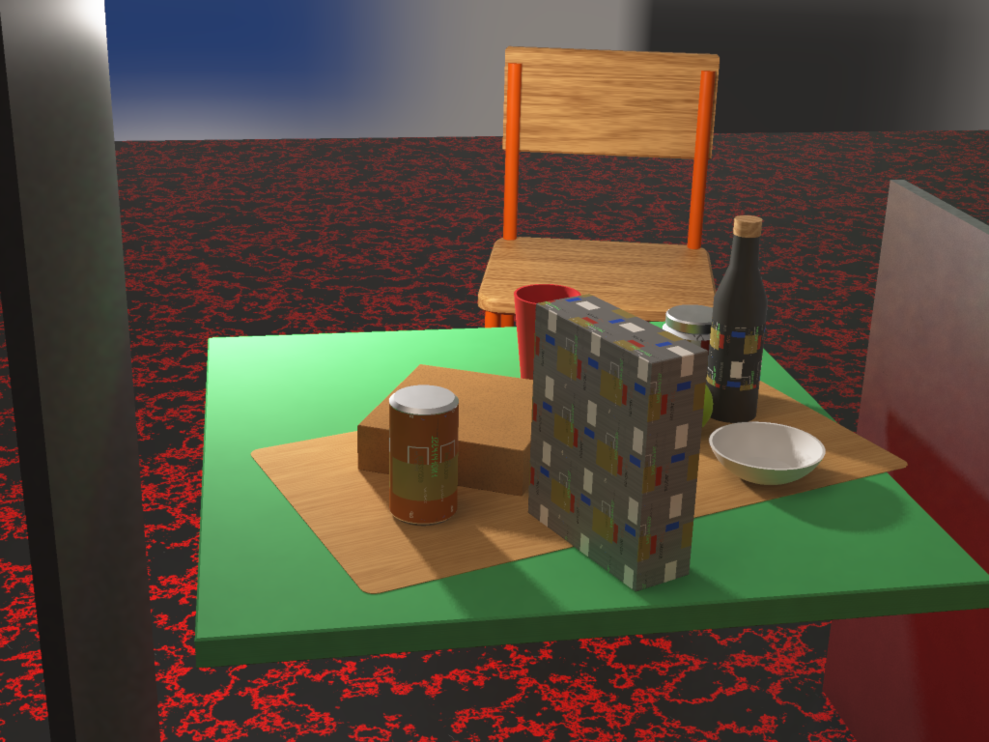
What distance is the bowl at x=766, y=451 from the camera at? about 1.48 m
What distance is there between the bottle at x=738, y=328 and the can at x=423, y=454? about 0.43 m
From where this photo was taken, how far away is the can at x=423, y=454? about 1.29 m
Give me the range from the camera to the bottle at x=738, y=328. about 1.53 m
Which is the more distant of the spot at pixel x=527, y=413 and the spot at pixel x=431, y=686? the spot at pixel x=431, y=686
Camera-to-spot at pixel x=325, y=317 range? about 3.76 m
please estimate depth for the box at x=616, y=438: about 1.20 m
